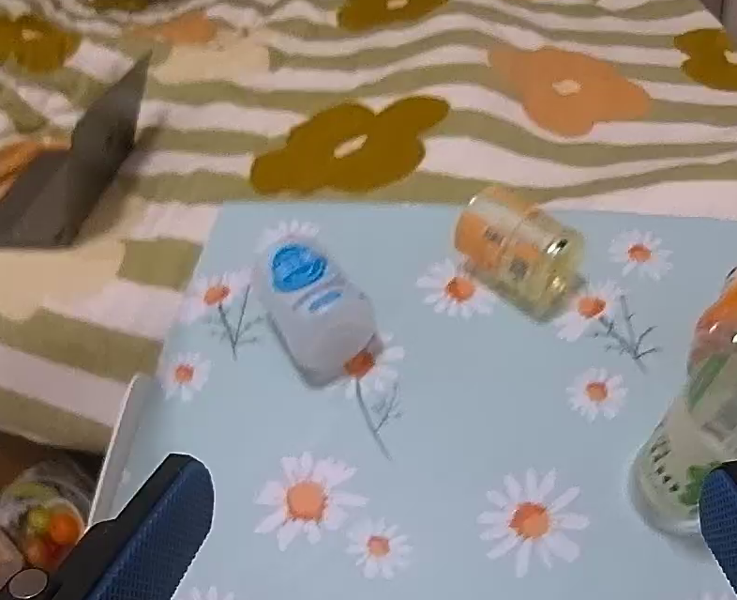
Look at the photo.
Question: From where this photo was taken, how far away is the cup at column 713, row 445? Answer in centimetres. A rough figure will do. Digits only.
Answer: 22

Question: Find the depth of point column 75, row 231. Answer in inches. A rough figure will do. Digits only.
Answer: 31

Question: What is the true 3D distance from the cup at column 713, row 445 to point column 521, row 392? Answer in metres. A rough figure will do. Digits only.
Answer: 0.16

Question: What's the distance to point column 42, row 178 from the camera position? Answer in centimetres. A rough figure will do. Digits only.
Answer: 90

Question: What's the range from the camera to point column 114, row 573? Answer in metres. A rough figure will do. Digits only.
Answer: 0.08

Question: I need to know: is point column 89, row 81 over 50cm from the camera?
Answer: yes

